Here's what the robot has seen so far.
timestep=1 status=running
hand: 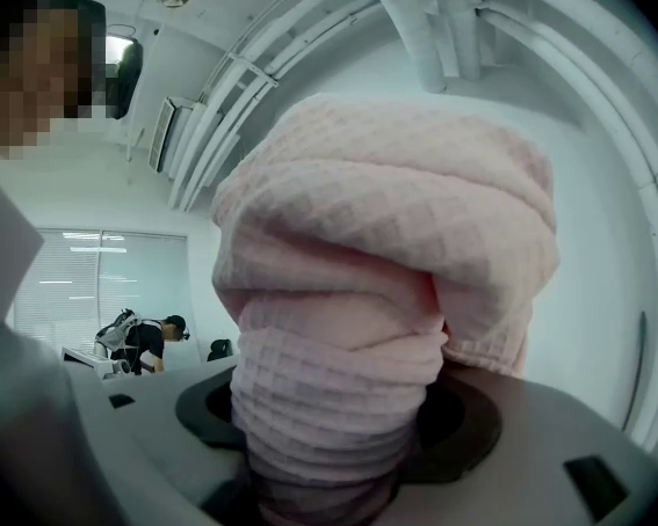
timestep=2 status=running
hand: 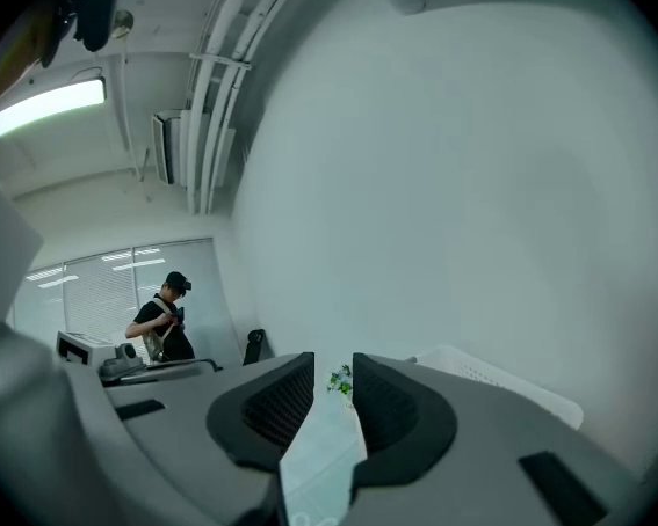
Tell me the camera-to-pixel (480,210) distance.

about 0.30 meters

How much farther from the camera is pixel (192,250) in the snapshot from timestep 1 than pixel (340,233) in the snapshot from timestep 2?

1.23 meters

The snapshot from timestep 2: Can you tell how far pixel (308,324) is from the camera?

about 0.97 meters

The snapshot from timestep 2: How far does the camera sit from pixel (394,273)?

about 0.49 meters

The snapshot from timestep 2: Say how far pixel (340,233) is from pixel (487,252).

about 0.46 meters

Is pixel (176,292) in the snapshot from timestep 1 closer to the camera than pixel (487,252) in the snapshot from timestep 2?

no

